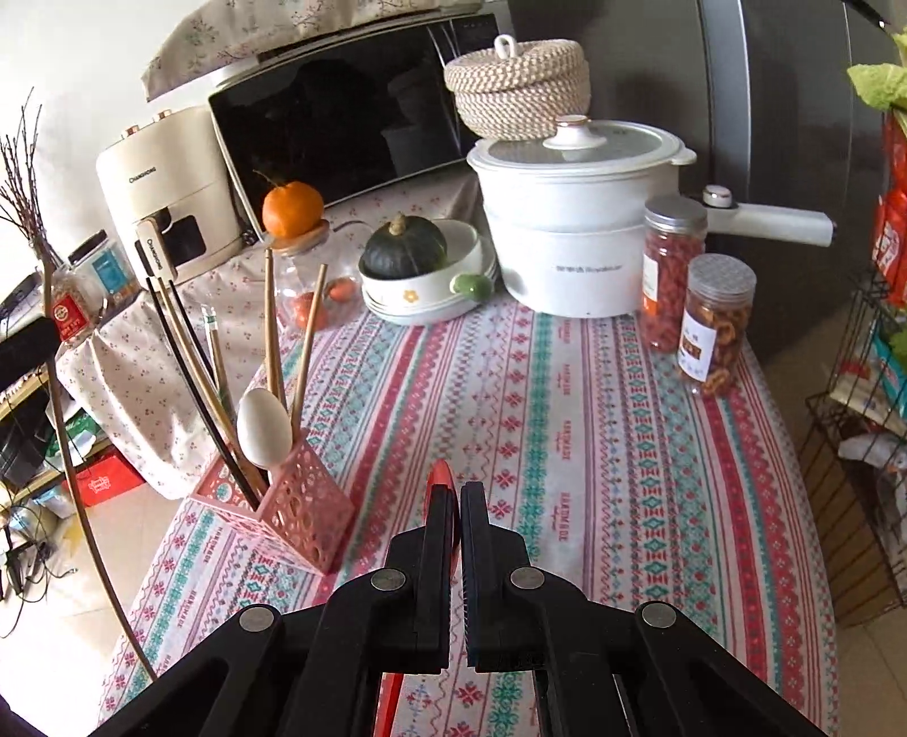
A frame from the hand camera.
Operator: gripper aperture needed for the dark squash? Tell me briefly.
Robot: Somewhere near 9.7 cm.
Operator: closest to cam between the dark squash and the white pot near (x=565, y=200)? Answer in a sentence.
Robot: It looks like the white pot is nearer.
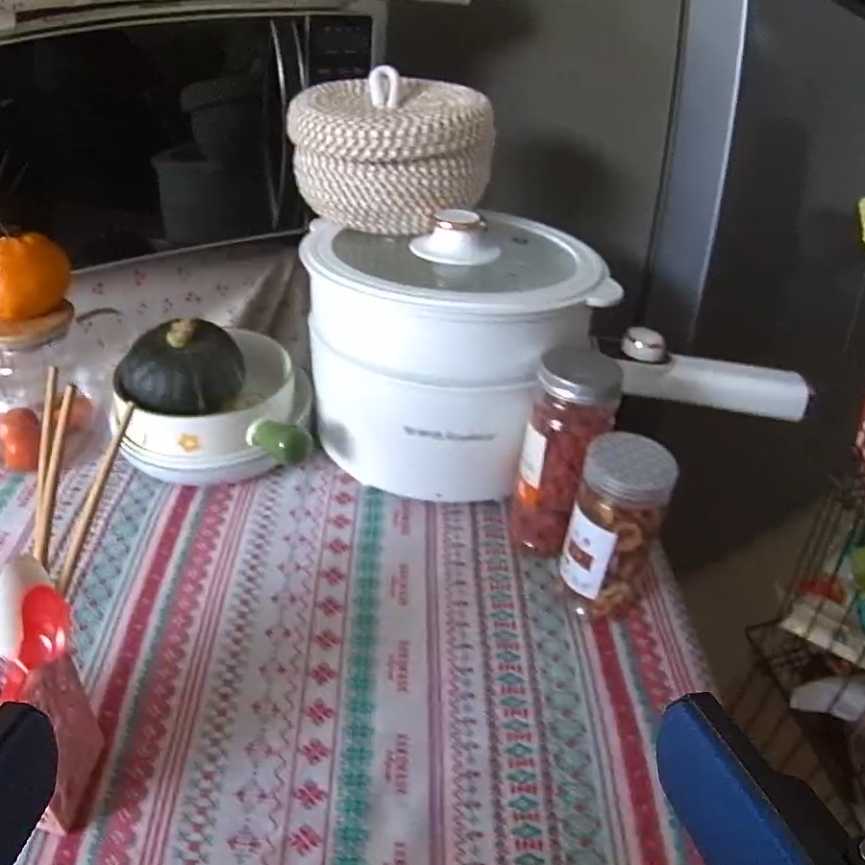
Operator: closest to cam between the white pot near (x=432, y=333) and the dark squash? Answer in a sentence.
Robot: It looks like the white pot is nearer.
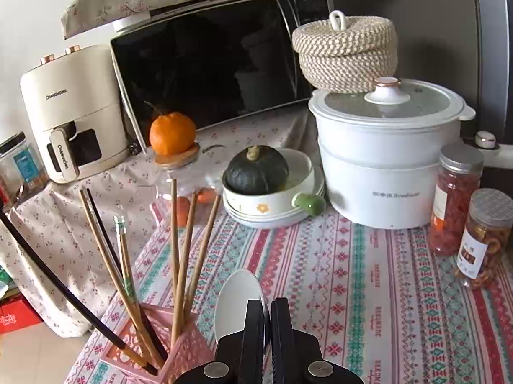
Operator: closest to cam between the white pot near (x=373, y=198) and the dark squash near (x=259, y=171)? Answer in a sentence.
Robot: It looks like the white pot is nearer.
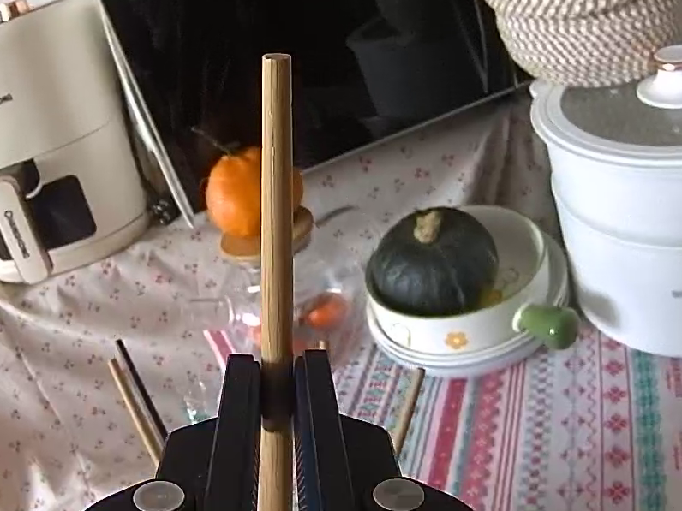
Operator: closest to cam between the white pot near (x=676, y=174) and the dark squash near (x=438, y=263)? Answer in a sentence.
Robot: It looks like the white pot is nearer.
